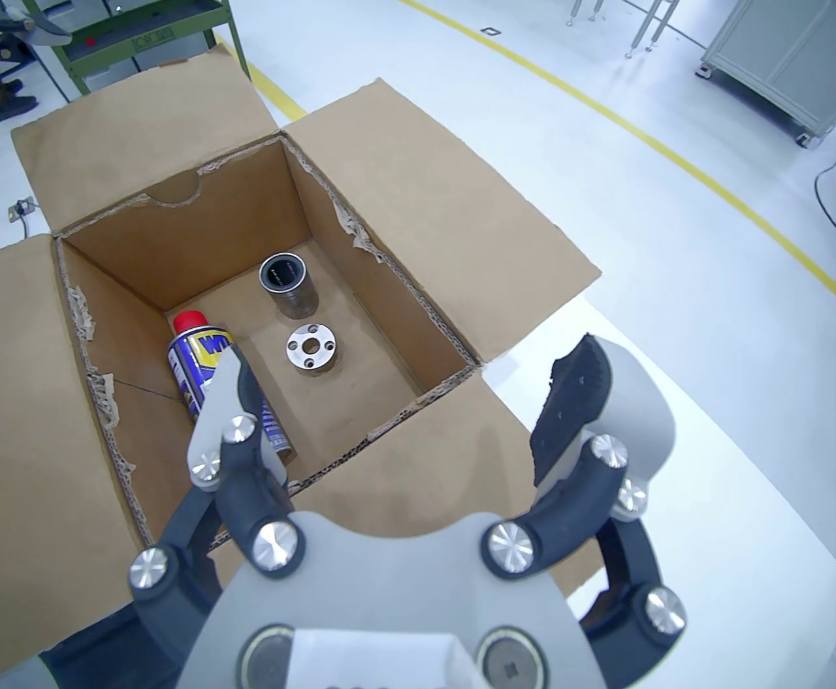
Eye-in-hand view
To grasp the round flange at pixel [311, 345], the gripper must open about 0.06 m.
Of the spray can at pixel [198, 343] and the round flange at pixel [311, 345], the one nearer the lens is the spray can.
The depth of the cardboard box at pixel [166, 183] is 0.29 m.
